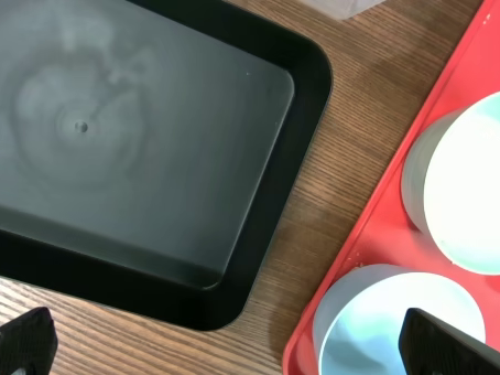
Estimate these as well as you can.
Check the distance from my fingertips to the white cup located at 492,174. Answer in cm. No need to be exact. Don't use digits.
twenty-seven centimetres
